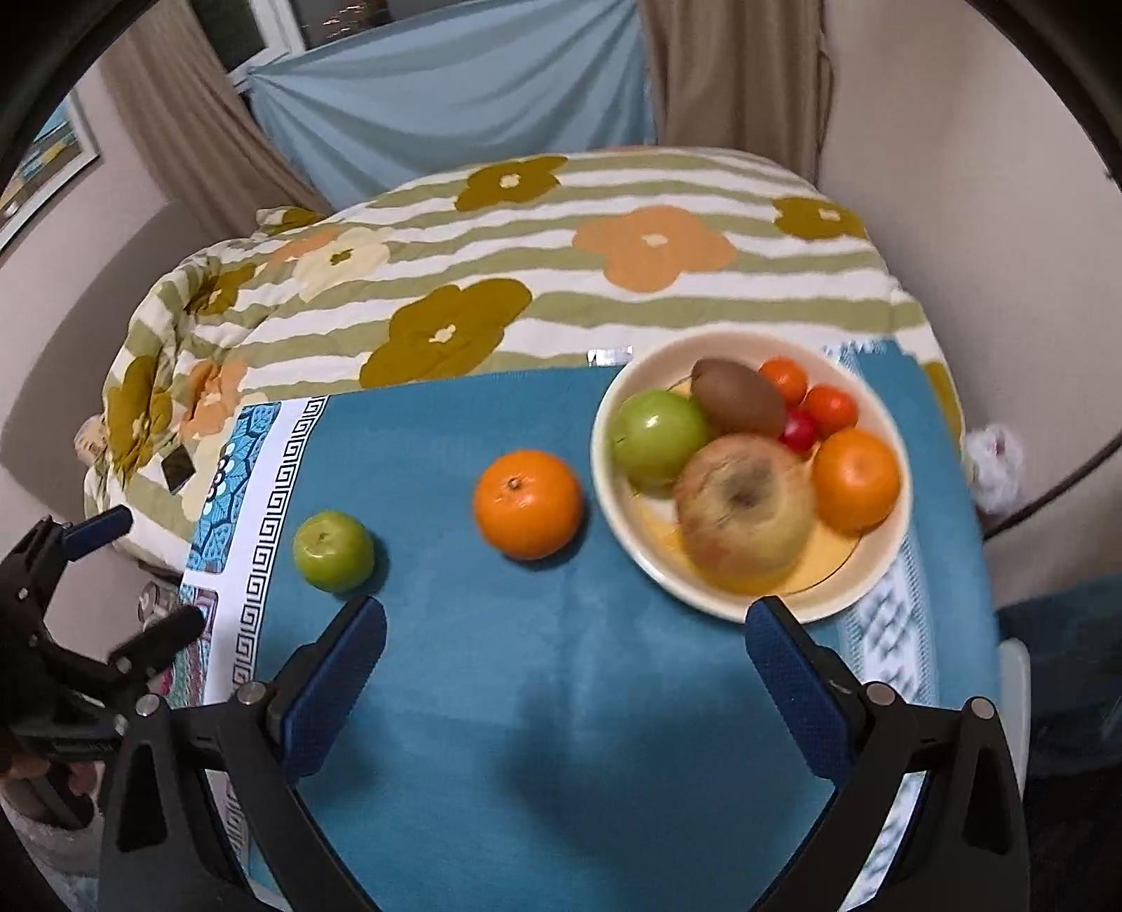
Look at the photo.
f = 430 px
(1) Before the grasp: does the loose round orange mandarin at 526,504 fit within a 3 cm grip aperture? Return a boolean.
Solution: false
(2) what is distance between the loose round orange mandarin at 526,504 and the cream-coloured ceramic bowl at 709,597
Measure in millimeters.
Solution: 101 mm
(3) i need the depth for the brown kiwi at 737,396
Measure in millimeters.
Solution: 207 mm
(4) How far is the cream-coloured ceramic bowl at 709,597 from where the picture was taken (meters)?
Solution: 0.190 m
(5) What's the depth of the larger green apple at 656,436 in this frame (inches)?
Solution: 8.6 in
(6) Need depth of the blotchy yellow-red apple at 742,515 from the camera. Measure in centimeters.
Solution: 17.8 cm
